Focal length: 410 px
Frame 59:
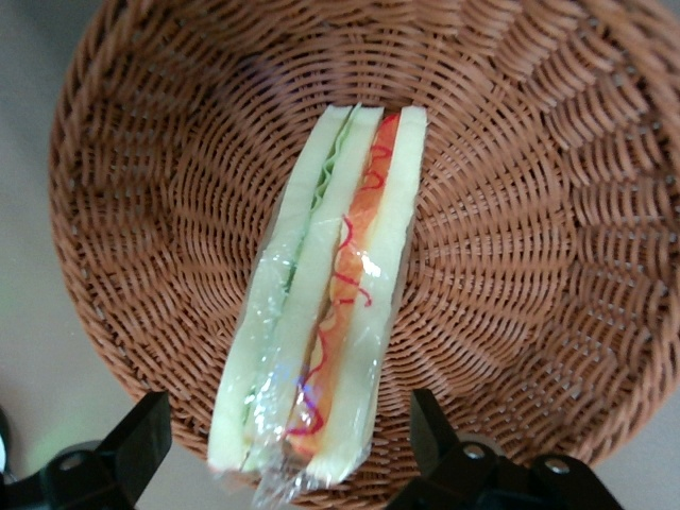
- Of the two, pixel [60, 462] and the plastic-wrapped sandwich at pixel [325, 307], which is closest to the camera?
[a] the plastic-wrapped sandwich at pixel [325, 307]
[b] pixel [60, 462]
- [b]
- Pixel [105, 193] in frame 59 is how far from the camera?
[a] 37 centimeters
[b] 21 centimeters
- [b]
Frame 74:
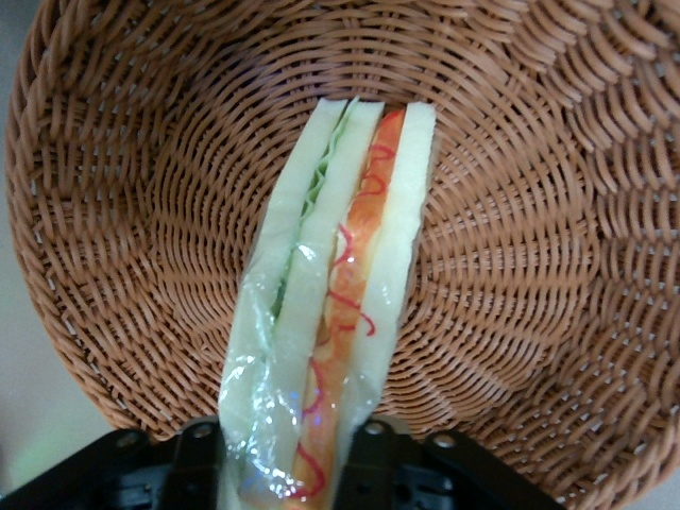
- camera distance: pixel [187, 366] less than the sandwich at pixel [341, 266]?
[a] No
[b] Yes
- [a]
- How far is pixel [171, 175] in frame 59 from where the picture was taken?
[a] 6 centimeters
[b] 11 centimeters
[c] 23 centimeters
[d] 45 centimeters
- [c]
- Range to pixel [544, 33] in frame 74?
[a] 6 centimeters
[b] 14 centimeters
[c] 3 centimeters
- [b]
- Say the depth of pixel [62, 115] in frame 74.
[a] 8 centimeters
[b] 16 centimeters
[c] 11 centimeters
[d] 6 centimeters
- [b]
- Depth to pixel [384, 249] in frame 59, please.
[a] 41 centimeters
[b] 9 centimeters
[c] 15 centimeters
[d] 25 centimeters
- [c]
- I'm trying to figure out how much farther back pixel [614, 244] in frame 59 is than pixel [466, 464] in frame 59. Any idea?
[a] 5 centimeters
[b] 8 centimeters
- [b]
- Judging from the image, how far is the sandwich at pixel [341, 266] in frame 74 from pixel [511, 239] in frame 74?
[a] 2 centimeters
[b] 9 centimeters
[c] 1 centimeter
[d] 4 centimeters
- [b]
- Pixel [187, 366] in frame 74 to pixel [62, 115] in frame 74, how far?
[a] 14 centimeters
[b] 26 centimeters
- [a]
